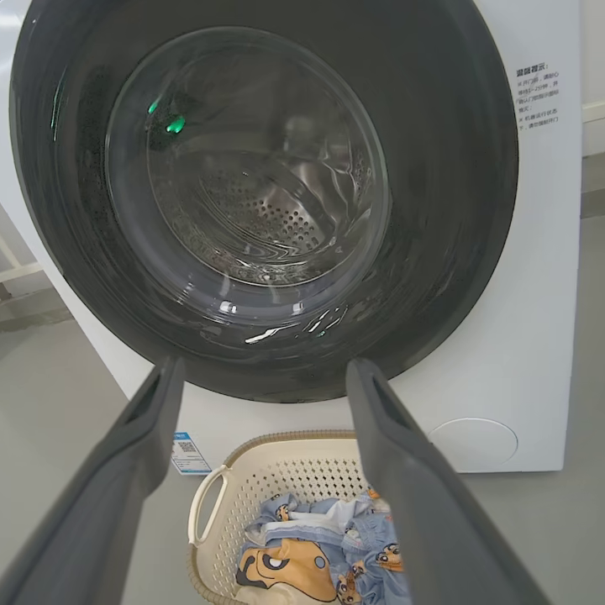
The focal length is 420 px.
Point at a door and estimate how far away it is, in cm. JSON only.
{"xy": [454, 168], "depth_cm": 31.5}
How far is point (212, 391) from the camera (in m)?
0.585
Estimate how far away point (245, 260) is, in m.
0.492
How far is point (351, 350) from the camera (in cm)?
43.9
